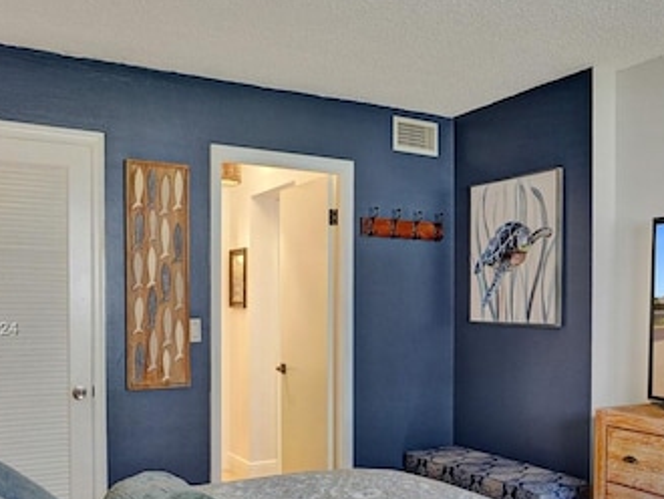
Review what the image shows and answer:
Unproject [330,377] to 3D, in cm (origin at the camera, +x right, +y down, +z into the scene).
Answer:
(0, 76, 435)

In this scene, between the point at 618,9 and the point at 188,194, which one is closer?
the point at 618,9

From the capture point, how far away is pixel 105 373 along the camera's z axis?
3.72 m

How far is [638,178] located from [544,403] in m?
1.28

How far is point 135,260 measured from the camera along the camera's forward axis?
3.83 meters

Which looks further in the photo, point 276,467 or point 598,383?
point 276,467

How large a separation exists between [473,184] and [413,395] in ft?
4.43

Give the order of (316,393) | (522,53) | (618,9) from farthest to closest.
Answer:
(316,393), (522,53), (618,9)

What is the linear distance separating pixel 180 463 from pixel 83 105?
183cm

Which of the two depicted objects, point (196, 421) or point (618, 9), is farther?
point (196, 421)

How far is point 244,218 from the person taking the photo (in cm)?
568

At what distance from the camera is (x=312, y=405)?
4.52 meters

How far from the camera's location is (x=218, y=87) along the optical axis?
13.4 feet

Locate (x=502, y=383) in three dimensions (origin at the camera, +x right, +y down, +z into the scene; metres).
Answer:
(0.99, 0.78, 4.21)

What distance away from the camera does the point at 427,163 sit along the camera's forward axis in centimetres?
467

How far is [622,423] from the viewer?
296cm

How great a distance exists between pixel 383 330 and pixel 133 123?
179 cm

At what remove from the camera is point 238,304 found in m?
5.75

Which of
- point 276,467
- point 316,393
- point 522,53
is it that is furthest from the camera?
point 276,467

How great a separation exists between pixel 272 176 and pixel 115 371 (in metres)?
1.99

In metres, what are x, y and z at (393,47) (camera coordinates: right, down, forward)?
(0.29, -0.91, 3.49)

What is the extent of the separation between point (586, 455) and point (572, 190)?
1370 millimetres

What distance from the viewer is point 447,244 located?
4681 mm
